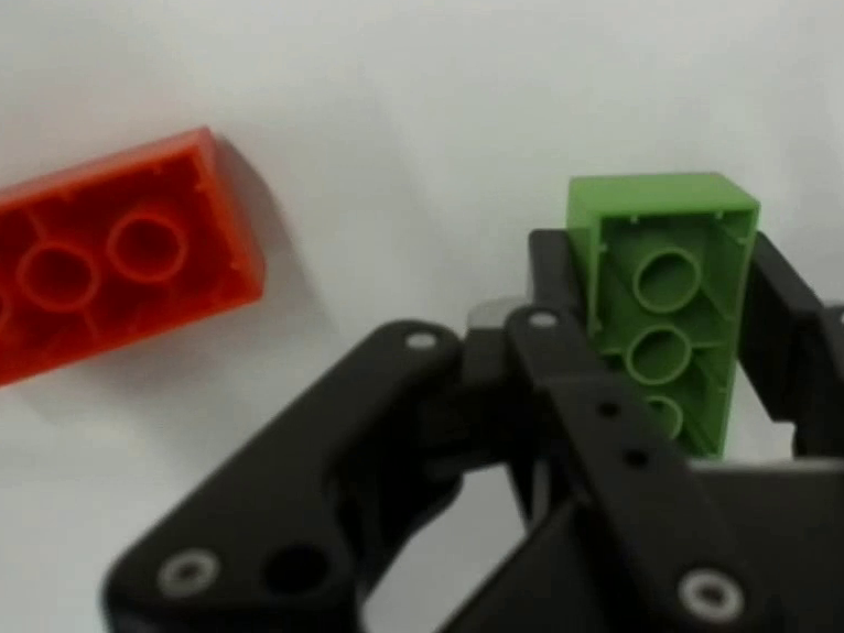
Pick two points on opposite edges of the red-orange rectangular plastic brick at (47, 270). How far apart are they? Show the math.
True size ≈ 3.4 cm
Endpoints: (19, 185), (77, 360)
Size in pixels = √((77 - 19)² + (360 - 185)²) = 184 px
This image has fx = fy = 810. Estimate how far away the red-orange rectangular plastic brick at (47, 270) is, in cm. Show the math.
Distance from the camera = focal length × true size / size in pixels = 810 × 3.4 / 184 = 15.0 cm
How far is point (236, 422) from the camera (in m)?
0.19
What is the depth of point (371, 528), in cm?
10.2
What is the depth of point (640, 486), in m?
0.08
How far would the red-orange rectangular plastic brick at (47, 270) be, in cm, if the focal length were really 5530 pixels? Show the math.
Distance from the camera = focal length × true size / size in pixels = 5530 × 3.4 / 184 = 102.2 cm
